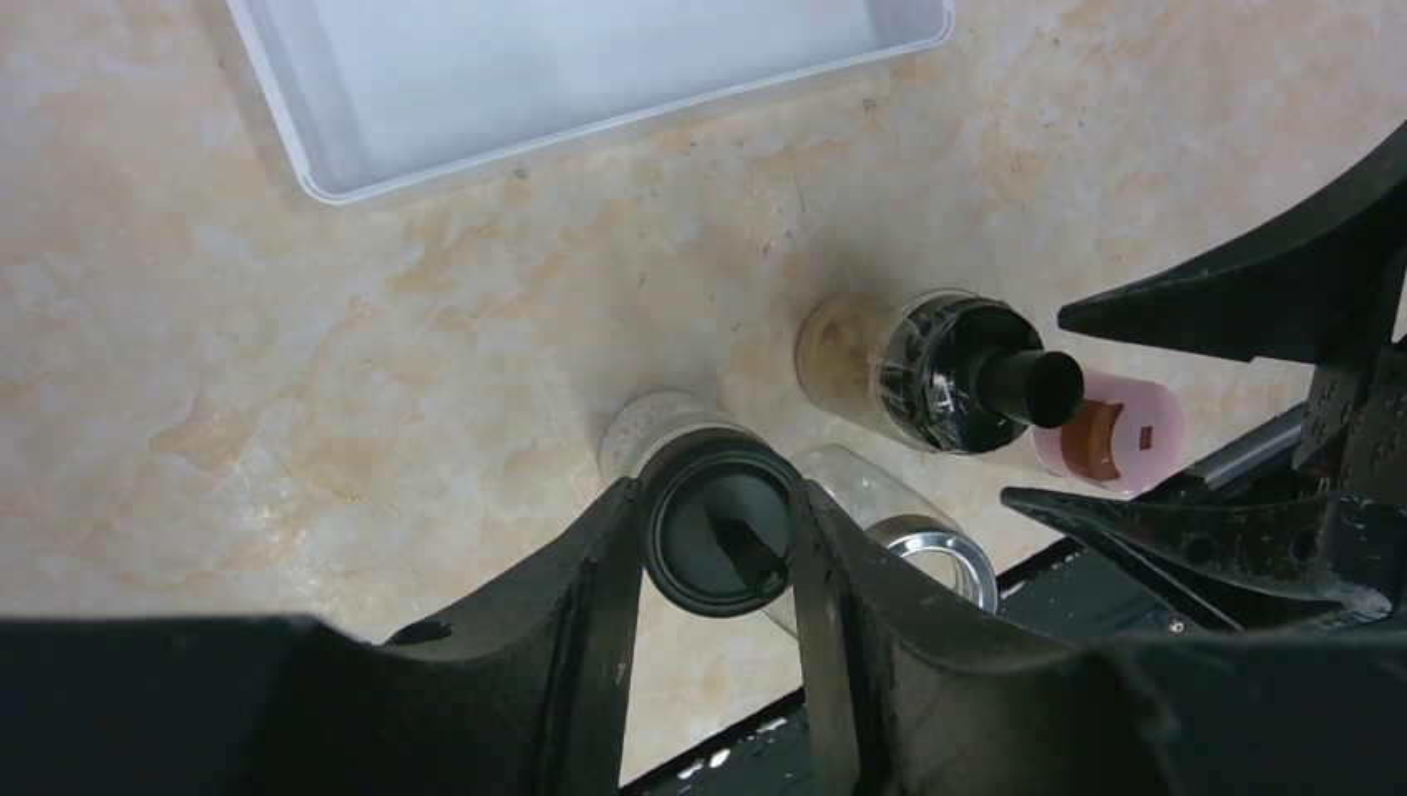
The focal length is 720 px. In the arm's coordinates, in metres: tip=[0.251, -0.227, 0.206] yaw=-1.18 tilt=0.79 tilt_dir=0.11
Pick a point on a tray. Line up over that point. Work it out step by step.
Tray: pixel (432, 95)
Where the gripper would land: (605, 392)
Offset right in the picture ~ -0.070 m
Offset up in the picture ~ 0.125 m
Picture right, in the arm's axes = (cos(yaw), sin(yaw)) = (cos(-1.18), sin(-1.18)) = (0.381, -0.925)
Picture up, in the arm's axes = (-sin(yaw), cos(yaw)) = (0.925, 0.381)
Move = offset right * picture right + offset up * picture up = -0.070 * (0.381, -0.925) + 0.125 * (0.925, 0.381) = (0.089, 0.112) m
New position = tip + move = (0.251, -0.227) + (0.089, 0.112) = (0.340, -0.115) m
Distance to move = sqrt(0.089**2 + 0.112**2) = 0.143 m
Already lined up (within 0.02 m)? 0.143 >= 0.02, so no
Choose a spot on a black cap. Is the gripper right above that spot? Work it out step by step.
Black cap: pixel (720, 481)
Where the gripper would land: (605, 392)
Offset right in the picture ~ 0.024 m
Offset up in the picture ~ -0.018 m
Picture right, in the arm's axes = (cos(yaw), sin(yaw)) = (cos(-1.18), sin(-1.18)) = (0.381, -0.925)
Picture up, in the arm's axes = (-sin(yaw), cos(yaw)) = (0.925, 0.381)
Move = offset right * picture right + offset up * picture up = 0.024 * (0.381, -0.925) + (-0.018) * (0.925, 0.381) = (-0.008, -0.029) m
New position = tip + move = (0.251, -0.227) + (-0.008, -0.029) = (0.243, -0.256) m
Distance to move = sqrt((-0.008)**2 + (-0.029)**2) = 0.030 m
Lined up (within 0.02 m)? 0.030 >= 0.02, so no
